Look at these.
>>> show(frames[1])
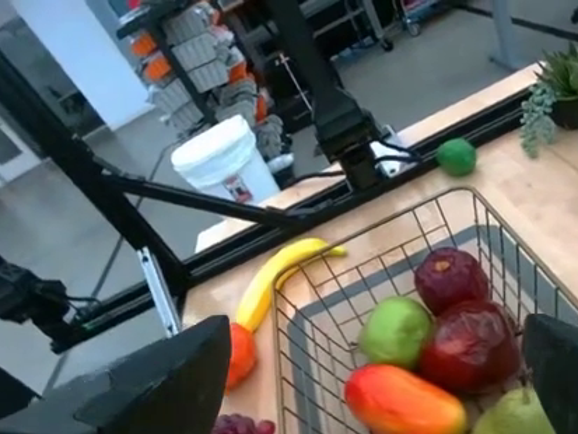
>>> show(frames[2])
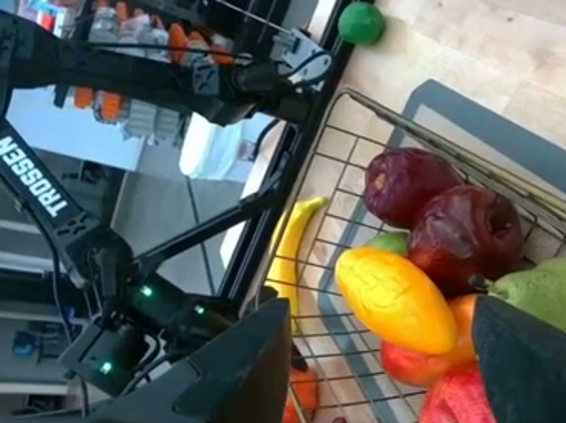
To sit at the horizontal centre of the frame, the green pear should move left.
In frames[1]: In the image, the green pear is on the right.
